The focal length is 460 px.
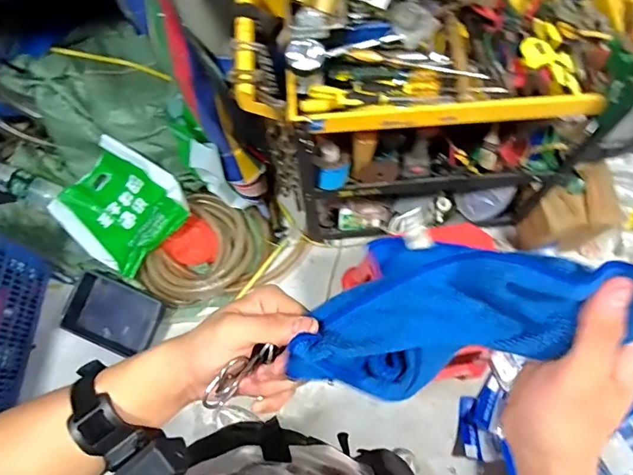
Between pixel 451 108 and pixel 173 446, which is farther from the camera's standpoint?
pixel 451 108

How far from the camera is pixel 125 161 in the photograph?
159.1 cm

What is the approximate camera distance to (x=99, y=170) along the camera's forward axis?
5.348ft

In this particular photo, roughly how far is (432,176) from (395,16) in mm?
432

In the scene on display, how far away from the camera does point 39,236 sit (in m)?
1.597

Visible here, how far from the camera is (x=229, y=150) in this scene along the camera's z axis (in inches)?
54.47

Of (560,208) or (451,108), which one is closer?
(451,108)

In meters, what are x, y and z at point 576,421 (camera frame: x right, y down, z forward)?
(0.141, 0.100, 0.248)

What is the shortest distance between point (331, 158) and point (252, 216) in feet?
1.908

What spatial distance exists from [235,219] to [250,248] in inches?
4.62

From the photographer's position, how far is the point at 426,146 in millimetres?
1176

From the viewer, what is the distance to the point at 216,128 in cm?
133.8

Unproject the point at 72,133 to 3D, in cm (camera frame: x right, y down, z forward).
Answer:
(-85.7, -36.7, 162.4)

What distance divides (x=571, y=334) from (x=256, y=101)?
29.74 inches

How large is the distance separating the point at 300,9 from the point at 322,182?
1.352 ft

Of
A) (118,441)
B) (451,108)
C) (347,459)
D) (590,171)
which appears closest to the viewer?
(118,441)

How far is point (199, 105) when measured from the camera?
49.77 inches

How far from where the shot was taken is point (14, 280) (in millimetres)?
1432

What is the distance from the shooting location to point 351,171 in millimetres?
1213

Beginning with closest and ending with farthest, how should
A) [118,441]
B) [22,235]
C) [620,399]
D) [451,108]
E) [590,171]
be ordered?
[620,399]
[118,441]
[451,108]
[590,171]
[22,235]

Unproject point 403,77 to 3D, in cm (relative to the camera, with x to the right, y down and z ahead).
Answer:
(18.3, -33.7, 96.6)

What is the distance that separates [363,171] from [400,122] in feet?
0.973

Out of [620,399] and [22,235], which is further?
[22,235]
